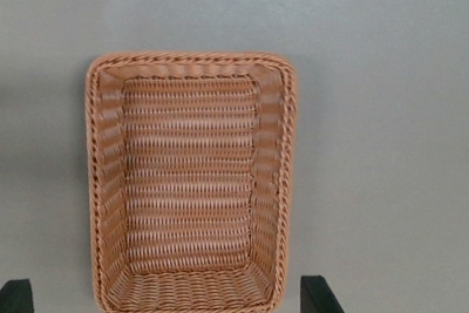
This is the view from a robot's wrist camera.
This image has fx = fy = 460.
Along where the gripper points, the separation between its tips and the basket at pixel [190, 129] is 0.426 m.
